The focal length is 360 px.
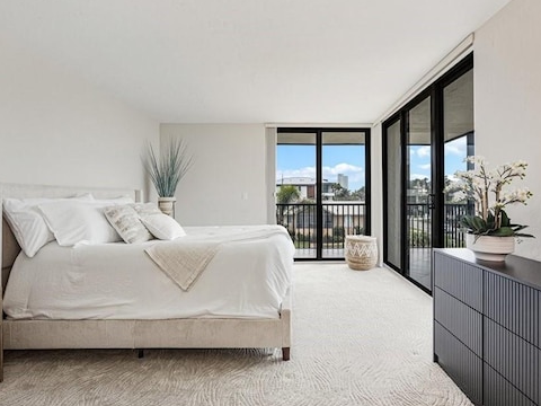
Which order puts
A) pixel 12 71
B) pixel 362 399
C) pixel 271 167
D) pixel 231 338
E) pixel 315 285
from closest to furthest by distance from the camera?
pixel 362 399
pixel 231 338
pixel 12 71
pixel 315 285
pixel 271 167

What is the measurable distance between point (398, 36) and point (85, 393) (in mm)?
3132

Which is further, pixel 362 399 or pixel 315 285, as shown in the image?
pixel 315 285

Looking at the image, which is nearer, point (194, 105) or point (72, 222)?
point (72, 222)

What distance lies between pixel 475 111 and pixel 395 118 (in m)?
2.38

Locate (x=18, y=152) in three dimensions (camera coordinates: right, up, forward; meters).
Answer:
(-1.91, 0.38, 2.93)

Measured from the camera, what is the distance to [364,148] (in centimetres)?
607

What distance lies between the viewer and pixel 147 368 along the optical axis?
7.63 ft

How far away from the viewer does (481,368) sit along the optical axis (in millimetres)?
1700

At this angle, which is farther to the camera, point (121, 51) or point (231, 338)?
point (121, 51)

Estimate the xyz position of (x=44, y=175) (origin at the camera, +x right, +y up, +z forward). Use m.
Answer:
(-1.89, 0.23, 3.22)

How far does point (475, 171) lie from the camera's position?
1.97 meters

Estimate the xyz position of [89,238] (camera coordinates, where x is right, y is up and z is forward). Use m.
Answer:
(-1.31, -0.26, 2.74)

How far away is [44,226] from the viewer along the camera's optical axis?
2594mm

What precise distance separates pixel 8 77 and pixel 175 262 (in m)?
1.93

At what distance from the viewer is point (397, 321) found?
3.06 metres

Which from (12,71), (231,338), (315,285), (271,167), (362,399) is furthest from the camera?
(271,167)

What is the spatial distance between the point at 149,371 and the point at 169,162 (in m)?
4.08

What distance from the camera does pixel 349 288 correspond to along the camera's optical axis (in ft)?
14.1

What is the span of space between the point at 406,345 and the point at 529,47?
2.08m

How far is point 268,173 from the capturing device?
6.03m

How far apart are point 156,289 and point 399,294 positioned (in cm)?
270

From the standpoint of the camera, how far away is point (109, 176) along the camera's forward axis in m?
4.32
